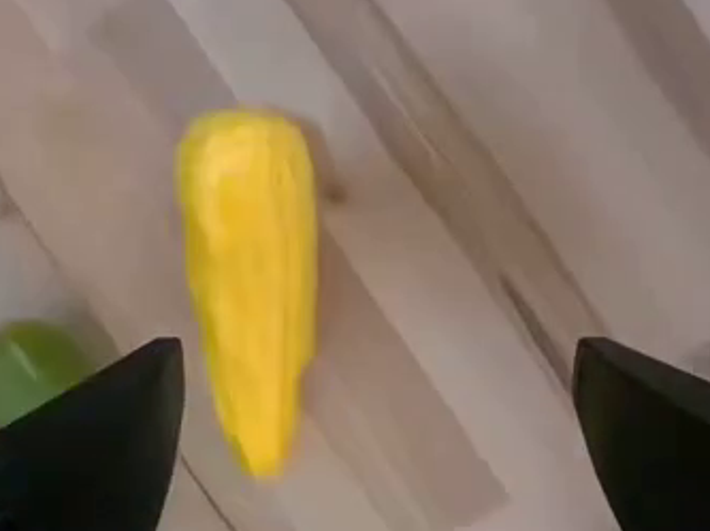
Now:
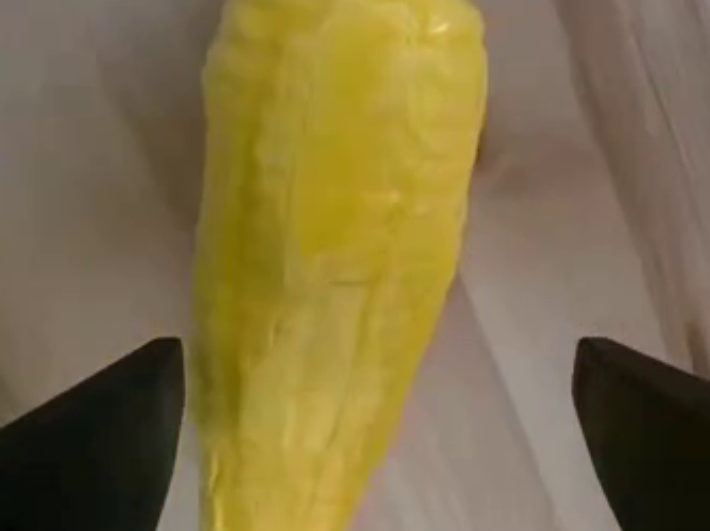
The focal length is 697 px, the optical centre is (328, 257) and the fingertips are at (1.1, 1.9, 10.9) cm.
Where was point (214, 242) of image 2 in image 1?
[192, 270]
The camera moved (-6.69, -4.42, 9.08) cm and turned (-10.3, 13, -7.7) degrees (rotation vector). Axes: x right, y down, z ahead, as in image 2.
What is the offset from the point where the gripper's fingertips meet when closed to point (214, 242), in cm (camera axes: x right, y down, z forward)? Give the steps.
Match in image 1: (192, 270)
Lens distortion: small
With the camera's turn undone = (192, 270) rotated by (10.3, -13, 7.7) degrees = (22, 108)
Disparity in x = 22 - 214 = -192 px
Pixels from centre = 22 - 328 = -306 px
Depth = (focal length × move right - pixels from centre × move ahead) / disparity = (697 × (-6.69) - (-306) × 9.08) / (-192) = (-4662.93 - (-2778.48)) / (-192) = -1884.45 / (-192) = 9.8 cm
Right of the camera = (x - centre x) × depth / focal length = (214 - 328) × 9.8 / 697 = -1.6 cm
Down from the camera = (y - centre y) × depth / focal length = (242 - 257) × 9.8 / 697 = -0.2 cm
From the fingertips = (right, down, depth) - fingertips = (-1.6, -0.2, 9.8) - (1.1, 1.9, 10.9) = (-2.7, -2.1, -1.1) cm
Between the fingers? no
